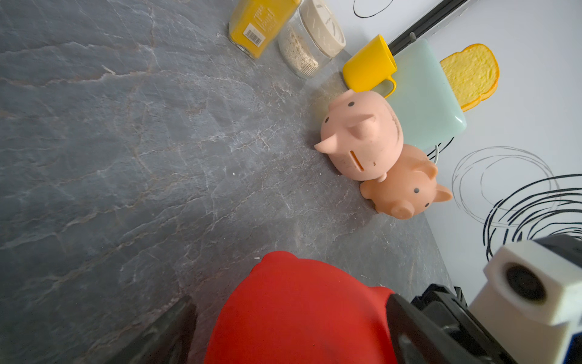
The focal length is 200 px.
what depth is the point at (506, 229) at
54 cm
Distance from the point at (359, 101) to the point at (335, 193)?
12 cm
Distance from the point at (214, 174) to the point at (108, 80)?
9 cm
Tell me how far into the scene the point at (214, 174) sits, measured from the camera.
17 cm
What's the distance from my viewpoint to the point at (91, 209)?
11 cm
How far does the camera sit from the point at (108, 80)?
14 cm
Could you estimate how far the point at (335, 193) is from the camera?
29 cm
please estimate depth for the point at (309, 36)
28 cm
